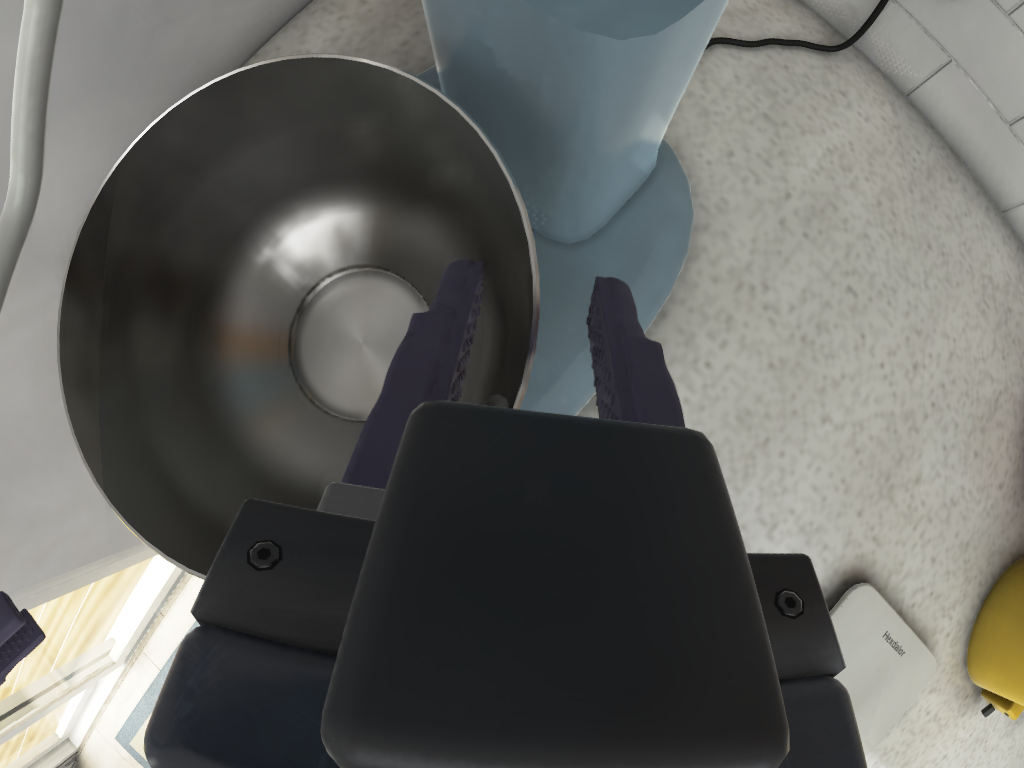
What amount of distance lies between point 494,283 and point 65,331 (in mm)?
205

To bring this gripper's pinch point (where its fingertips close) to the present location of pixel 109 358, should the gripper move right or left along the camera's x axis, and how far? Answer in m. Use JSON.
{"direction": "left", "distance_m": 0.196}

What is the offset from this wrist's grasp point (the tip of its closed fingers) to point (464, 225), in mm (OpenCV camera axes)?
(-32, -51, 92)

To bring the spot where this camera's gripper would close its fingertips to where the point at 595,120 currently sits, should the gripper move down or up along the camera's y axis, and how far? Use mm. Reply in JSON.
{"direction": "up", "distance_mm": 67}

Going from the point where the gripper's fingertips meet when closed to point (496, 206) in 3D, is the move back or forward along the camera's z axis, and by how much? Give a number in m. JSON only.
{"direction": "forward", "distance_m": 0.046}

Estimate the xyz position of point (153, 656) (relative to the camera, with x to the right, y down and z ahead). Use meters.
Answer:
(-1.159, 0.881, 1.264)

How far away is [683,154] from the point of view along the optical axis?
351 millimetres

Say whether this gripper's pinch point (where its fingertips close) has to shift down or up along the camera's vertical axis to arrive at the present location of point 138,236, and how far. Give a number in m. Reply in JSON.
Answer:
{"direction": "up", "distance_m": 0.041}

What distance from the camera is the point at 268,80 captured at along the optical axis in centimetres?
17.4

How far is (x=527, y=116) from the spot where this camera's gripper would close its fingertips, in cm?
8.5

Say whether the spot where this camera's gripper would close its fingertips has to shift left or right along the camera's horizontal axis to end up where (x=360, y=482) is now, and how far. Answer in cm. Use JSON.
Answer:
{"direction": "left", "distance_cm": 3.3}

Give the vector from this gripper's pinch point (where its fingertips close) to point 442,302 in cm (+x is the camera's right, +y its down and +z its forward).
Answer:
(-2.6, 0.8, -3.1)

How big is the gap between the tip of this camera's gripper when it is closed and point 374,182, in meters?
0.149

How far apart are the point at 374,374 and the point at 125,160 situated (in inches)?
7.22

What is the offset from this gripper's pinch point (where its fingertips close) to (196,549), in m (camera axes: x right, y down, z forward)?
(-0.133, 0.095, 0.009)

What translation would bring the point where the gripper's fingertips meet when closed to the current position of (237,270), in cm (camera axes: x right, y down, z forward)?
(-16.7, -3.6, 10.5)

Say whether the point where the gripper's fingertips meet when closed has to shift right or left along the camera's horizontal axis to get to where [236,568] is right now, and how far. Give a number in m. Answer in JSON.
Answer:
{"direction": "left", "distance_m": 0.041}

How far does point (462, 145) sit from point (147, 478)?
19.6cm

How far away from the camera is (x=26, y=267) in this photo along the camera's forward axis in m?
0.296

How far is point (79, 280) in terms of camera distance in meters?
0.171
